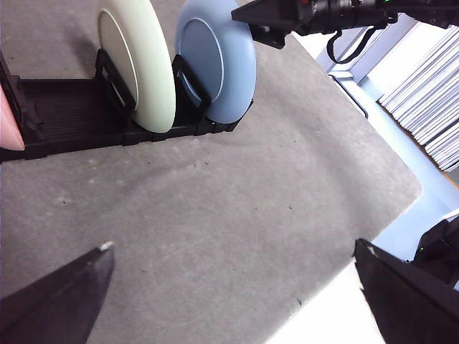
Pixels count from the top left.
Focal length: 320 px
I need the approach-axis distance from the fingertips to the blue plate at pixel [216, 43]. A rough figure will do. -> about 37 centimetres
Sideways, where's the blue plate compared to the fingertips? A rough figure will do. -> left by 3 centimetres
Up or down from the gripper's aim in the wrist cam: how far to the blue plate? A rough figure will do. -> up by 8 centimetres
